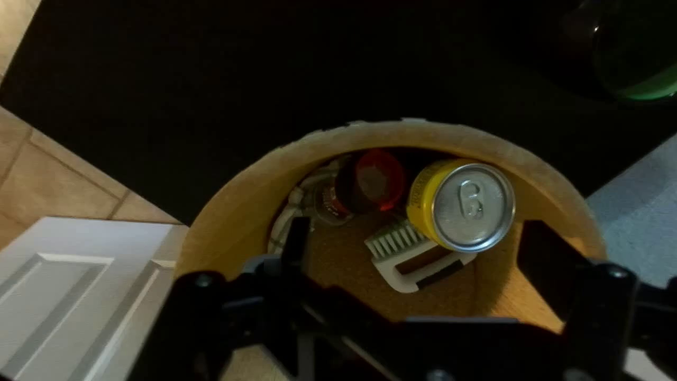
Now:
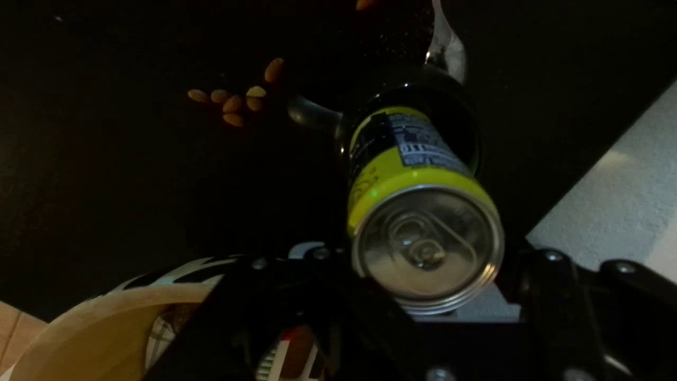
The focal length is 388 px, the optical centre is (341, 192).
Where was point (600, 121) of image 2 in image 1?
out of view
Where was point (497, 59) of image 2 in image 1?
out of view
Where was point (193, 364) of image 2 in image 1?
on the gripper
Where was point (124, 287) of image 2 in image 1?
[366, 122]
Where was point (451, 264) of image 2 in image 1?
moved
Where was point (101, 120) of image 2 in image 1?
out of view
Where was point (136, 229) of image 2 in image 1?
[262, 99]
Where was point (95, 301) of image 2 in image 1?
[335, 133]
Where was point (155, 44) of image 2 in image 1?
out of view
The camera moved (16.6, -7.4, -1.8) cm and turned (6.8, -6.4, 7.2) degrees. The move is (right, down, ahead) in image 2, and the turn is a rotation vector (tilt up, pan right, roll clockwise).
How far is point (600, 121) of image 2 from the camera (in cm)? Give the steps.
In image 1: out of view, so can't triangulate
Estimated depth ≈ 32.8 cm
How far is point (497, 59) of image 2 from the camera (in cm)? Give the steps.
In image 1: out of view, so can't triangulate
Estimated depth ≈ 31.3 cm
